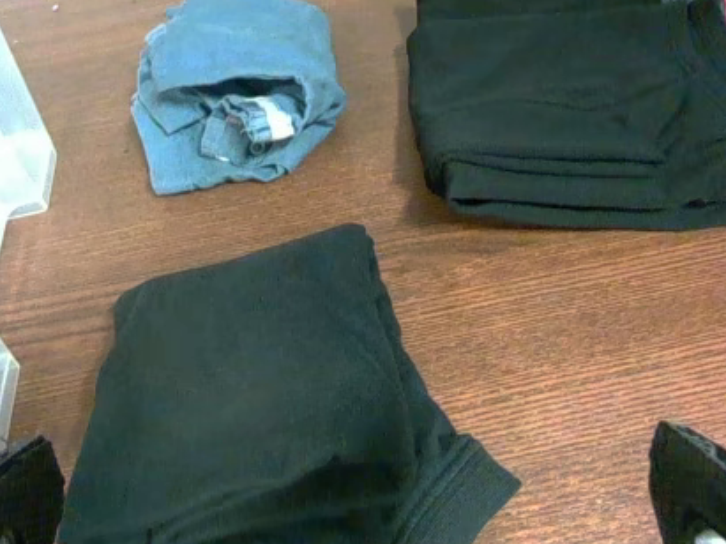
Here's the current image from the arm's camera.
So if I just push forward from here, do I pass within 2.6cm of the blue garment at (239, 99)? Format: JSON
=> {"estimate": false}
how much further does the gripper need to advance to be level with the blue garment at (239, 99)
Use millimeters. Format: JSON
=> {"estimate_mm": 245}
